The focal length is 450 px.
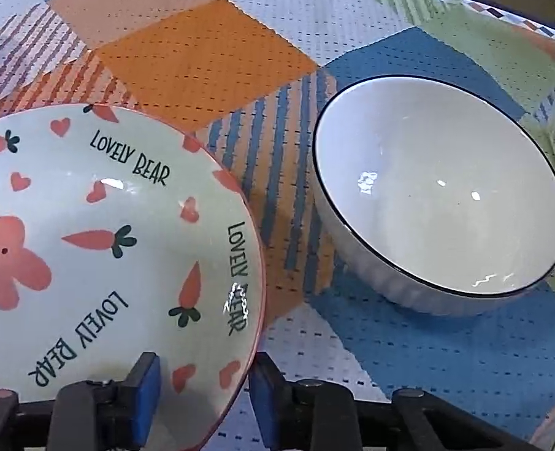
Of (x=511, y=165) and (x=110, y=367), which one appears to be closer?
(x=110, y=367)

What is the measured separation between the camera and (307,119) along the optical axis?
276 mm

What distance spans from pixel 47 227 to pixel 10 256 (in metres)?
0.02

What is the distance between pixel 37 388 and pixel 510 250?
0.681 ft

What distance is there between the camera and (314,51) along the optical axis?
320mm

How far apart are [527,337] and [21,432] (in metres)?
0.22

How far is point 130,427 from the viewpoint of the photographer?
0.286 ft

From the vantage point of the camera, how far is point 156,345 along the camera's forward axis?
0.523ft

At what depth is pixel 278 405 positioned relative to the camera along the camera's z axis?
96 millimetres

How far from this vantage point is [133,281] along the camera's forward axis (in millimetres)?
180

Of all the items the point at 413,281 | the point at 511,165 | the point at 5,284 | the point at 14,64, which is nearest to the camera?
the point at 413,281

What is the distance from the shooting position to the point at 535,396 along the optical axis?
18.8 centimetres

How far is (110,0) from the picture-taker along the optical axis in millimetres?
354

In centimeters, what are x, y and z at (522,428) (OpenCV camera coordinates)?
(12.0, 9.1, 17.9)

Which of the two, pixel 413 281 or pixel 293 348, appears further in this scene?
pixel 293 348

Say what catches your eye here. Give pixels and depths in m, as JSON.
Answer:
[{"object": "large white bowl", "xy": [440, 197], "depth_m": 0.217}]

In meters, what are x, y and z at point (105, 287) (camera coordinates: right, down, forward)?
(-0.073, 0.026, 0.184)

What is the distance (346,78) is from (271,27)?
8.0cm
